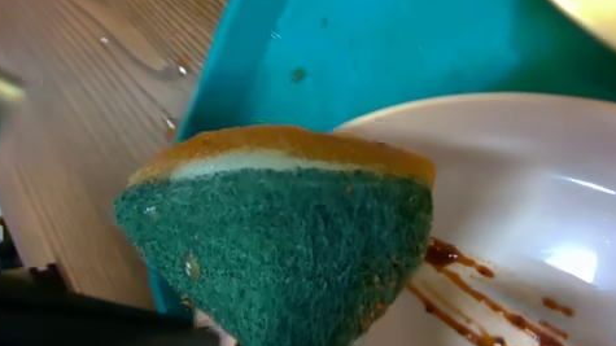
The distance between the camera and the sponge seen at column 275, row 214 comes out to 6.8 centimeters.
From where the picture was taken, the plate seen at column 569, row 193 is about 9.7 centimeters away.
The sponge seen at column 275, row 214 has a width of 4.6 centimeters.
